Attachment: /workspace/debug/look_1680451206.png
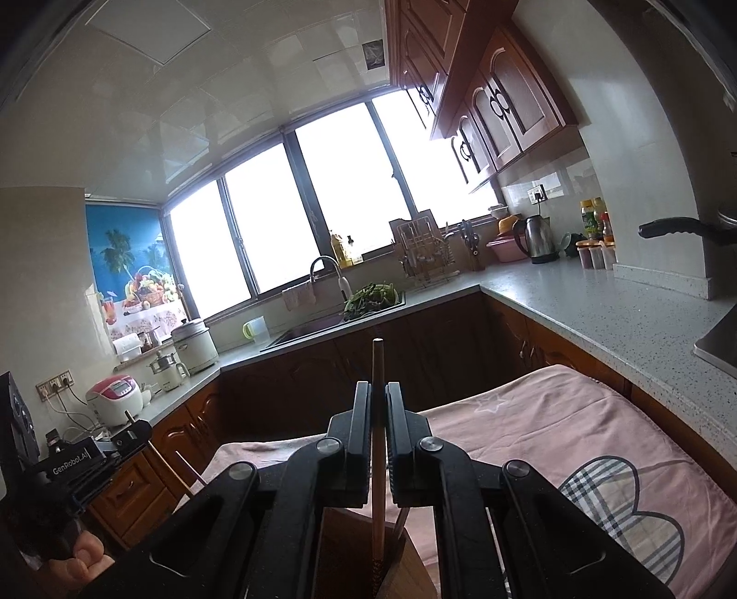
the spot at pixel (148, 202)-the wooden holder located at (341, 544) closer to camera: The wooden holder located at (341, 544).
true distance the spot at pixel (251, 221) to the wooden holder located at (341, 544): 2.26 meters.
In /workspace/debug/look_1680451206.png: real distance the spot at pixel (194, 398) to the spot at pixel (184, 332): 0.50 meters.
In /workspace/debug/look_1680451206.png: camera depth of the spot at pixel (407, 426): 0.09 meters.
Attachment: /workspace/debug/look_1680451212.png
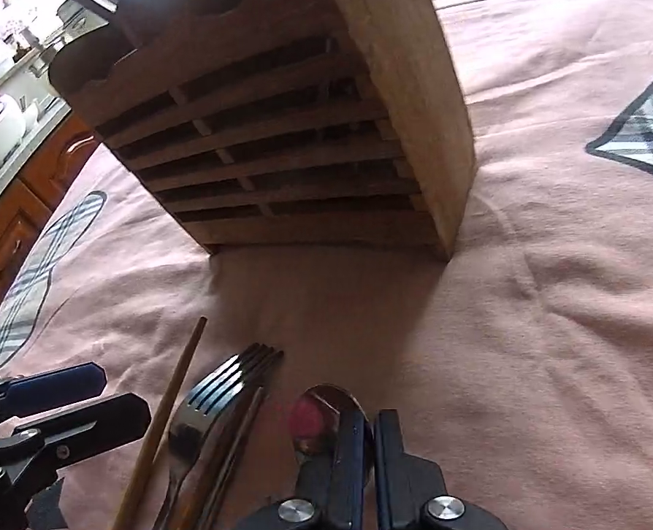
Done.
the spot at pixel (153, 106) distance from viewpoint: 0.16 meters.
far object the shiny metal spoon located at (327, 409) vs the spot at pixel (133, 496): The spot at pixel (133, 496).
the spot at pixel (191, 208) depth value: 0.21 meters.
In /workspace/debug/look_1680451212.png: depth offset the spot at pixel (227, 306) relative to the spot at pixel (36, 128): -0.93 meters.
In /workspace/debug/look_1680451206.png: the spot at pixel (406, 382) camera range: 1.32 meters.
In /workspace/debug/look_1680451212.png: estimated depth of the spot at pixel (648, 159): 0.15 meters.
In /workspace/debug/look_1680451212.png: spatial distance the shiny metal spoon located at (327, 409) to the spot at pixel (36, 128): 1.44 meters.
